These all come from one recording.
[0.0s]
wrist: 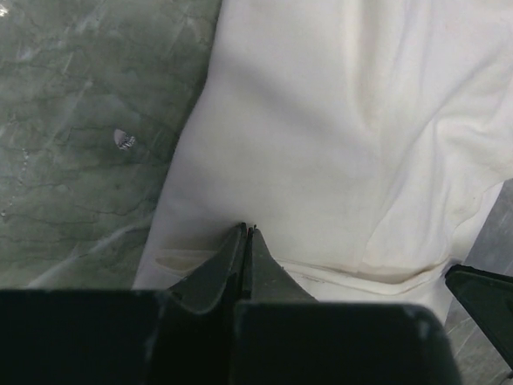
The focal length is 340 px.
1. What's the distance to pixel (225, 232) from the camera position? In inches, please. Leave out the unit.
5.8
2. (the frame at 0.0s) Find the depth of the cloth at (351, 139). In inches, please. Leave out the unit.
6.3
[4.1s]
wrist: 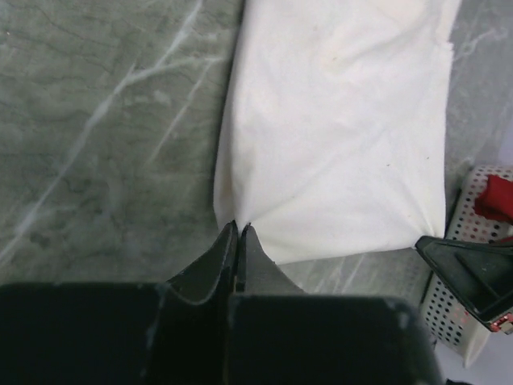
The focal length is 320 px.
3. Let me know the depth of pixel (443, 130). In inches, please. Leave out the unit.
13.5
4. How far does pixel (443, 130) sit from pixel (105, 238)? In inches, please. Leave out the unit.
13.8
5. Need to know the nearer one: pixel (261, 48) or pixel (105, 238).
pixel (105, 238)
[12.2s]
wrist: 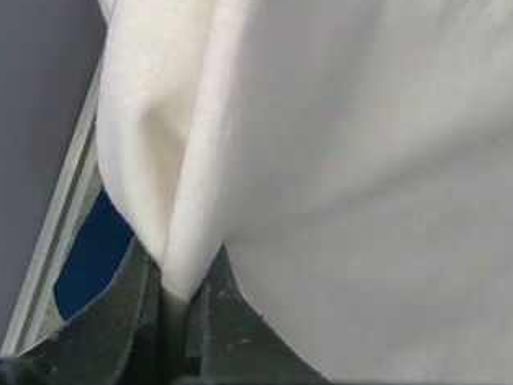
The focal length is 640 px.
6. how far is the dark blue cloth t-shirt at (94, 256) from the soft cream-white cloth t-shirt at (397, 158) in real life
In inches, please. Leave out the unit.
8.3
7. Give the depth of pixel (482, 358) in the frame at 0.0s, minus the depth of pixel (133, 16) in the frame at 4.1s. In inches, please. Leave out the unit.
10.3
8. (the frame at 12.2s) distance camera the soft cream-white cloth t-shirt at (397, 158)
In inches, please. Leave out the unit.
6.9
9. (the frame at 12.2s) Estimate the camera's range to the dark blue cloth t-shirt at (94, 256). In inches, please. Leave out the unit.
13.4
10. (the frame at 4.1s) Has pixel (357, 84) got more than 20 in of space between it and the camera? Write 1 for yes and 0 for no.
0
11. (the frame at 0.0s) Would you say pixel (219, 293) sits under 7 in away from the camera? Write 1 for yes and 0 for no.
1
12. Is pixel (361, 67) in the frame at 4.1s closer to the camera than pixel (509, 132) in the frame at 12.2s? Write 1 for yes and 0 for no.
0
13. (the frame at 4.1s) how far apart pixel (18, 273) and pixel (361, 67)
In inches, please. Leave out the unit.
9.4
